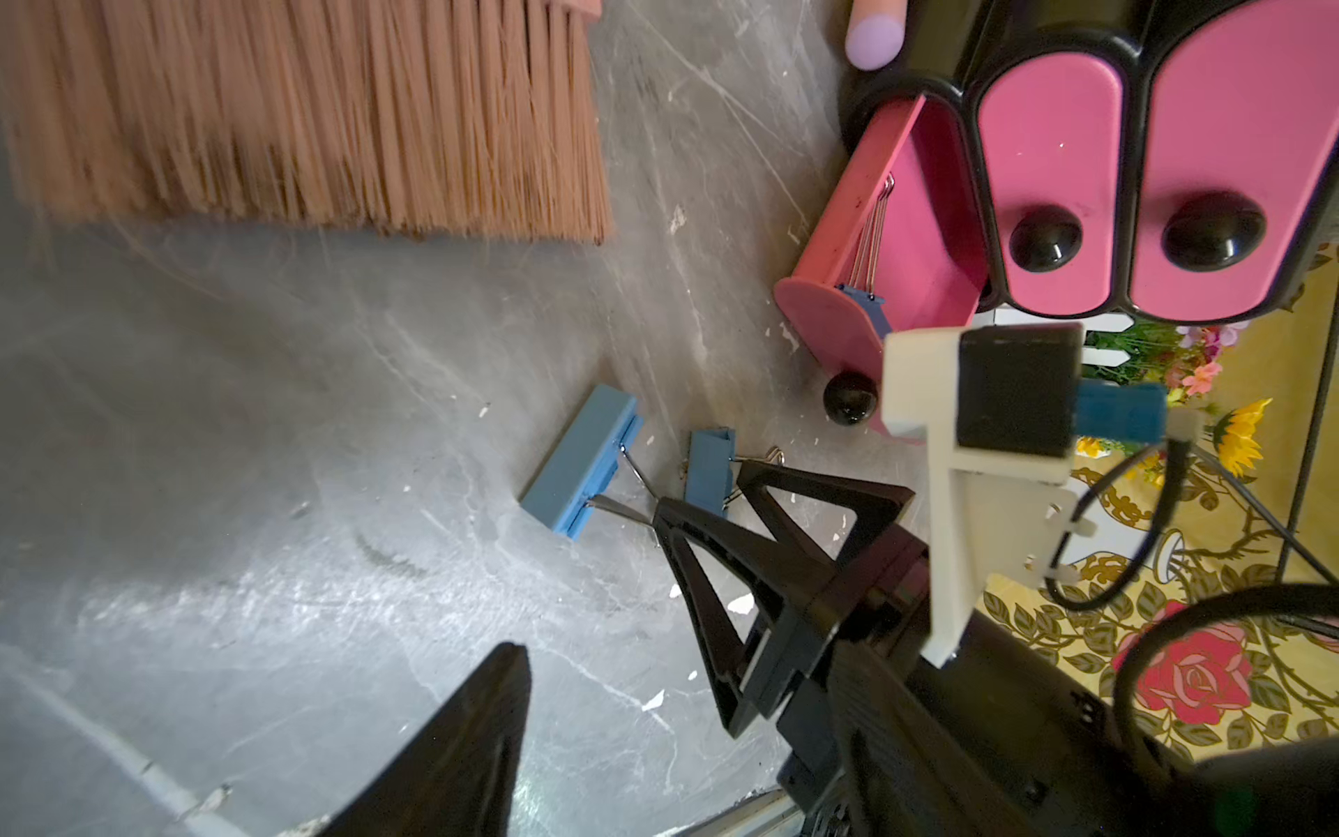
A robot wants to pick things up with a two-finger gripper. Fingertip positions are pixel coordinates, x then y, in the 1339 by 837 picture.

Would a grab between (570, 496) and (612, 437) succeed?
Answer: No

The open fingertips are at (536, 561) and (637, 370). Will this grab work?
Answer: Yes

